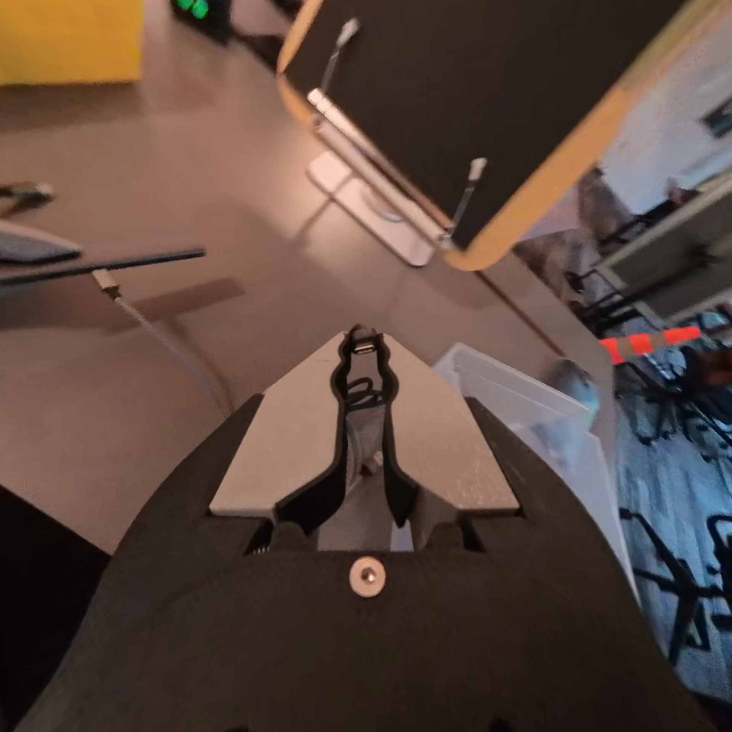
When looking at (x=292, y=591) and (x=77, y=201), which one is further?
(x=77, y=201)

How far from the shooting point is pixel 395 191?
36.2 cm

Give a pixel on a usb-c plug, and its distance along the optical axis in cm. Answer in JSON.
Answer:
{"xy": [364, 348], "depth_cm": 13.7}

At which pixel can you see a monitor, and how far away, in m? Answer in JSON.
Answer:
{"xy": [455, 99], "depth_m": 0.335}

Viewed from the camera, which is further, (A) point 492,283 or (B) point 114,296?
(A) point 492,283

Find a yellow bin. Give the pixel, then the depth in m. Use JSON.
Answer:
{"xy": [67, 39], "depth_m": 0.285}

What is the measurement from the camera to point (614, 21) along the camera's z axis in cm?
30.5

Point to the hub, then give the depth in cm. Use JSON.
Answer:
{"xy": [119, 265], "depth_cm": 21.9}

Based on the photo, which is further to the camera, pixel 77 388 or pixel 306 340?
pixel 306 340

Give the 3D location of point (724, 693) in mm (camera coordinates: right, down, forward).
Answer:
(1867, 1706, 1599)

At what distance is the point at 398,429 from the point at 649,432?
3197 millimetres

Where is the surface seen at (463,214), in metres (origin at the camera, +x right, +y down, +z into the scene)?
(0.119, -0.187, 0.378)

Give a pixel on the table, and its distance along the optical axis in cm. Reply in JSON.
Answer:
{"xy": [198, 138], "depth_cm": 37.2}

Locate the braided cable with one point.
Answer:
[166,348]

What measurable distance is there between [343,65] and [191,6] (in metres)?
0.289

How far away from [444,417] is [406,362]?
30mm

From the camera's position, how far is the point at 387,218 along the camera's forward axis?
0.491 metres

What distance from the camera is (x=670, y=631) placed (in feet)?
5.156

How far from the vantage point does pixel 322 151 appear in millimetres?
483

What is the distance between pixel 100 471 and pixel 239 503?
22.4 centimetres

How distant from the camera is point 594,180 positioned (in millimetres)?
4985

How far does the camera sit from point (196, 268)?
0.308m

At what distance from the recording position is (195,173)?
0.352 meters
